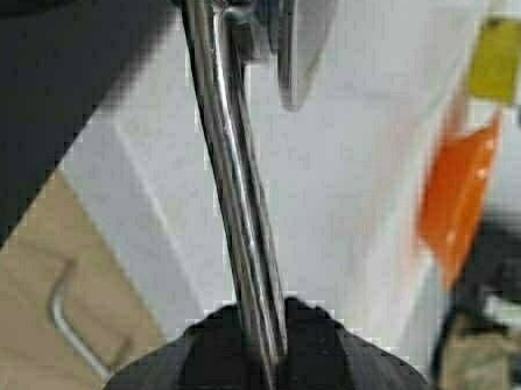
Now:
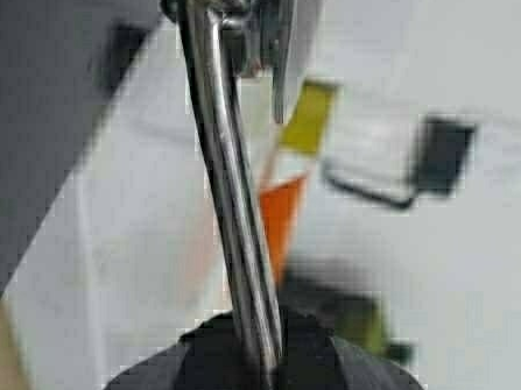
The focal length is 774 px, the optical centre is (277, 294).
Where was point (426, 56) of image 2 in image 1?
out of view
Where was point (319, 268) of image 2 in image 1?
out of view
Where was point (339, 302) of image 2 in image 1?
out of view
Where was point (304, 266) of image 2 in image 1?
[520, 222]
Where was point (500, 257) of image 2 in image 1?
out of view
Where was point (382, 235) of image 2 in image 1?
out of view
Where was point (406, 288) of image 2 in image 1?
out of view
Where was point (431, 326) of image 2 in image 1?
out of view
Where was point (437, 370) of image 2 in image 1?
out of view
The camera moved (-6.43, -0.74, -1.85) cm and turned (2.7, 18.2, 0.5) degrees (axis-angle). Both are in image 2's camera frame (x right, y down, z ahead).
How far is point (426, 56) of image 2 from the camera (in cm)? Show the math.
Match in image 1: out of view, so can't triangulate
Estimated depth ≈ 89.6 cm
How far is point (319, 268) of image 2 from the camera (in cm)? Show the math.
Match in image 1: out of view, so can't triangulate
Estimated depth ≈ 129.6 cm
